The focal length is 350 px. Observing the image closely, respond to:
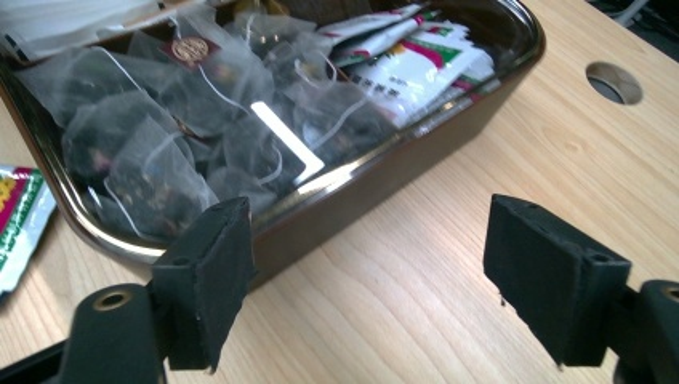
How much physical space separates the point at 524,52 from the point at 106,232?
0.23m

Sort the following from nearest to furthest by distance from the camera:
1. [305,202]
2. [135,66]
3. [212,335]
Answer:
[212,335], [305,202], [135,66]

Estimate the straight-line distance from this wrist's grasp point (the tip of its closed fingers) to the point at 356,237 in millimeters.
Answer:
80

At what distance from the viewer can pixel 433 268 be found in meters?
0.19

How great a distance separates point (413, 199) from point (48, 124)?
0.580ft

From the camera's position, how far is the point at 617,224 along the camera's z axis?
0.22m

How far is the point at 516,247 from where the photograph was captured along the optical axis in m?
0.08

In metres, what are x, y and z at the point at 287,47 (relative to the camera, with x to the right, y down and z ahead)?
(-0.025, -0.072, 0.172)

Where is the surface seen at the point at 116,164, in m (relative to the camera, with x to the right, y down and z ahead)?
(-0.088, -0.011, 0.136)

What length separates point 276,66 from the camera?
0.546 feet

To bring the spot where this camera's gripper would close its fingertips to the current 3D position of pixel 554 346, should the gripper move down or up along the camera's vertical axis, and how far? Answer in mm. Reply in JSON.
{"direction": "down", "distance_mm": 26}

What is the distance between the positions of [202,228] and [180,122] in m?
0.09

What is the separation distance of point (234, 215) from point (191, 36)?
0.12 meters

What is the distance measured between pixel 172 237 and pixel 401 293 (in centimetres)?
11.4

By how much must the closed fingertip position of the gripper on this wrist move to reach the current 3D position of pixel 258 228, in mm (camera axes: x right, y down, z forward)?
(-36, 6, 4)

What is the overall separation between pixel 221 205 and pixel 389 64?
145 millimetres

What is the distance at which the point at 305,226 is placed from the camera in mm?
140

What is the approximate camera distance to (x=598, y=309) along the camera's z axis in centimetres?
6.6

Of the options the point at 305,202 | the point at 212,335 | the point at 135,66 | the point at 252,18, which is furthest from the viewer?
the point at 252,18

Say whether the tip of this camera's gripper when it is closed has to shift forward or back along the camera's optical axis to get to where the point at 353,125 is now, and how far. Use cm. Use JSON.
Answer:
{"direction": "forward", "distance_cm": 4.3}

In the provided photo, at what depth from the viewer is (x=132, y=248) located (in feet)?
0.36

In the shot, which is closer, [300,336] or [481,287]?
[300,336]

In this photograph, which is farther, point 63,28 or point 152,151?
point 63,28

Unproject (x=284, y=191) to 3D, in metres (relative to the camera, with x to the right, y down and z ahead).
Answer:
(-0.022, 0.000, 0.143)

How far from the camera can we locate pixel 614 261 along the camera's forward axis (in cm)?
6.4

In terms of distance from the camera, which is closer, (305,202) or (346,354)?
(305,202)

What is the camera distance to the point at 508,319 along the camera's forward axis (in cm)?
18.2
